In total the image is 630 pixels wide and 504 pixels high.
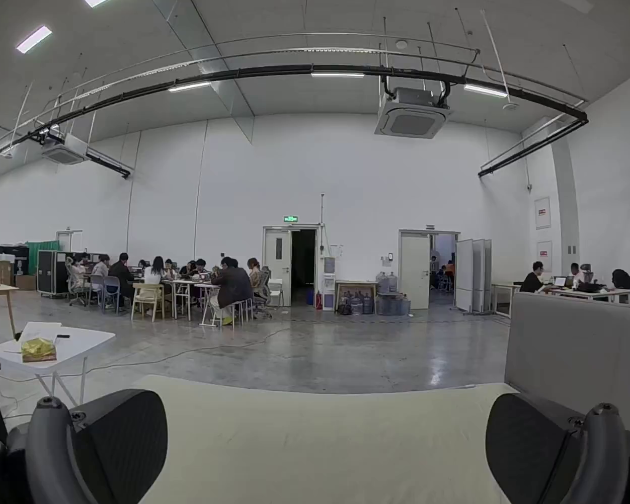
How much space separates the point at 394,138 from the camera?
24.481 ft

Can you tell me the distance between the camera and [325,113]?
7.577 meters

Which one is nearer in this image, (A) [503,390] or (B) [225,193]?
(A) [503,390]

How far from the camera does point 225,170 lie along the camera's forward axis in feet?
24.959

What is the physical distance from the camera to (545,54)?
11.303 ft

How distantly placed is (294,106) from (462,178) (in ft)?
16.832

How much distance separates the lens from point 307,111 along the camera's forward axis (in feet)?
24.422

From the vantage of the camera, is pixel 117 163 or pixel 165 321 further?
pixel 117 163

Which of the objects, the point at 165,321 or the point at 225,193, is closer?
the point at 165,321

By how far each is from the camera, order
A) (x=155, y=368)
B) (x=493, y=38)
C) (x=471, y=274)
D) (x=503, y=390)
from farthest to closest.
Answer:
(x=471, y=274)
(x=493, y=38)
(x=155, y=368)
(x=503, y=390)

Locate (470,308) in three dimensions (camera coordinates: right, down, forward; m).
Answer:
(3.801, 1.372, 6.232)

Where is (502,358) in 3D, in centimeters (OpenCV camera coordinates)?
(238.7, 136.8, 296.3)

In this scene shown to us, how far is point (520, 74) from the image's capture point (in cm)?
431.8

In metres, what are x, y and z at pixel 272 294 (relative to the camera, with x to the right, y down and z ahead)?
(-1.084, 1.076, 7.158)

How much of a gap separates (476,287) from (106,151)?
12033 millimetres

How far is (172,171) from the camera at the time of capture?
25.150 feet

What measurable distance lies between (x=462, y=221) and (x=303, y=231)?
4.431 meters

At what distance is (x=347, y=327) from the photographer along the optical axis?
5.227 m

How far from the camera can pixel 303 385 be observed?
2.526 m

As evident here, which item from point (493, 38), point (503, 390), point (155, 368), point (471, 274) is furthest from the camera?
point (471, 274)

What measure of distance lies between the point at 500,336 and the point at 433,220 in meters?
3.999

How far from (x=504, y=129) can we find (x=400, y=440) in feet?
30.956

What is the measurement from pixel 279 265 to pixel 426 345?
458.2cm
